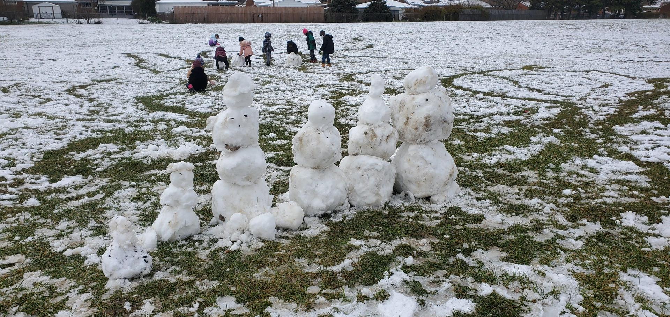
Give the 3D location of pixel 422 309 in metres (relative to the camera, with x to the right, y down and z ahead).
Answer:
(0.62, 1.08, 2.89)

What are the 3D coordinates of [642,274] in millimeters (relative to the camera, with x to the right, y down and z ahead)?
(2427, 913, 3189)

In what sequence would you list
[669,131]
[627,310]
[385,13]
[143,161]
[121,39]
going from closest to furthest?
[627,310] < [143,161] < [669,131] < [121,39] < [385,13]

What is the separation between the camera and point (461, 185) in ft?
16.6

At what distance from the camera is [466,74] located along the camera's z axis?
45.1 ft

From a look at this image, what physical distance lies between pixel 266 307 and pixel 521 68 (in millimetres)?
14614

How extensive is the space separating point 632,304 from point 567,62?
15474 millimetres

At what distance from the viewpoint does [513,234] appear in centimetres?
387

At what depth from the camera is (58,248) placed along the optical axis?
358 cm

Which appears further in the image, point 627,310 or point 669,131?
point 669,131

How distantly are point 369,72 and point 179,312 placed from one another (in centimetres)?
1262

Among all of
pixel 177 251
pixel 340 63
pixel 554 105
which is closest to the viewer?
pixel 177 251

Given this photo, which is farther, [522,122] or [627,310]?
[522,122]

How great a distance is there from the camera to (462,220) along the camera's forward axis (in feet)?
13.6

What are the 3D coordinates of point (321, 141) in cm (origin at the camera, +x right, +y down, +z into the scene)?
(-13, -16, 390)

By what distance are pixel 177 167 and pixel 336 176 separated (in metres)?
1.53

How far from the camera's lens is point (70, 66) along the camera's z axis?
49.9 ft

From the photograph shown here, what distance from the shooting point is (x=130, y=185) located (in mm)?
4992

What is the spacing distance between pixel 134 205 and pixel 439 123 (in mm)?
3460

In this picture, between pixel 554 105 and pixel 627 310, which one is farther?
pixel 554 105

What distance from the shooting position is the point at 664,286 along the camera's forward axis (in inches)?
119

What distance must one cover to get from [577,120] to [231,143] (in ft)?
23.6

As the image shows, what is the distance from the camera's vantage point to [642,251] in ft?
11.5
